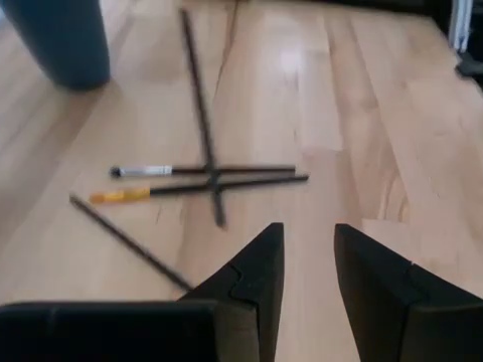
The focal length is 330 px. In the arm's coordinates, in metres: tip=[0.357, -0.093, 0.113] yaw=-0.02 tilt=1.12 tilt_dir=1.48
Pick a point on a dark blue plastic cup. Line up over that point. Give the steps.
Dark blue plastic cup: at (58, 25)
Going straight down, the gripper lands at: (272, 351)
Error right in the picture ≈ -0.195 m
Error up in the picture ≈ 0.224 m
Picture right, in the arm's axes = (cos(yaw), sin(yaw)) = (cos(-0.02), sin(-0.02)) = (1.000, -0.020)
Picture up, in the arm's axes = (-sin(yaw), cos(yaw)) = (0.020, 1.000)
Move = error right × picture right + error up × picture up = -0.195 × (1.000, -0.020) + 0.224 × (0.020, 1.000) = (-0.191, 0.228) m
Goal = tip + move = (0.357, -0.093) + (-0.191, 0.228) = (0.166, 0.135) m
Distance to move = √((-0.191)² + 0.228²) = 0.297 m
Already lined up (within 0.02 m)? 0.297 ≥ 0.02, so no
